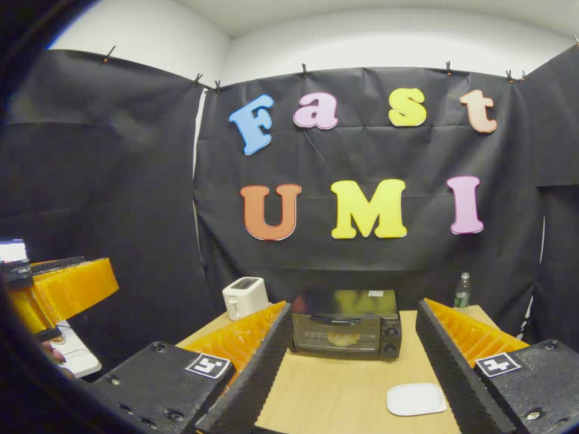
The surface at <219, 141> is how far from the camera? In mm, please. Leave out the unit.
1182
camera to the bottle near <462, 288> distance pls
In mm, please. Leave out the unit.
738
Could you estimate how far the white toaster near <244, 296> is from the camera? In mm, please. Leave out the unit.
857
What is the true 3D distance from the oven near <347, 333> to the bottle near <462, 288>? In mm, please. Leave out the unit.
529
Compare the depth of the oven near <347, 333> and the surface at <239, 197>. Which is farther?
surface at <239, 197>
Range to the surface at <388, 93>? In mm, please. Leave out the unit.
1048
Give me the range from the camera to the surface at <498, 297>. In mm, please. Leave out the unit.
841
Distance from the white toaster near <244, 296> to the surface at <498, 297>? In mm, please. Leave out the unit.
1225
